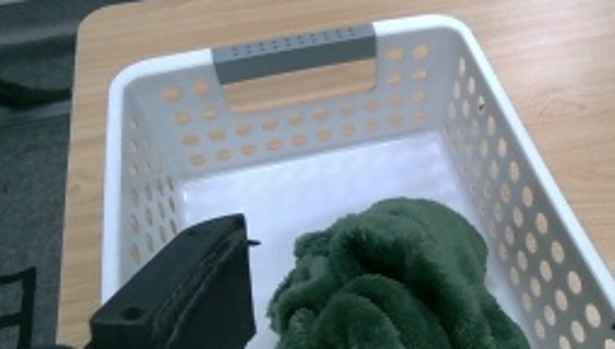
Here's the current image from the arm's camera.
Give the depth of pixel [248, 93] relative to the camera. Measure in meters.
Roughly 0.300 m.
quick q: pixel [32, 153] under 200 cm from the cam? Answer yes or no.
Yes.
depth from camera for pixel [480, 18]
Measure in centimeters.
Roughly 38.5 cm.
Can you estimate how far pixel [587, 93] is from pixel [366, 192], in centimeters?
Roughly 16.7 cm.
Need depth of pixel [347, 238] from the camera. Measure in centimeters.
Roughly 18.8 cm.
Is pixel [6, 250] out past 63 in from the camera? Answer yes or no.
No.
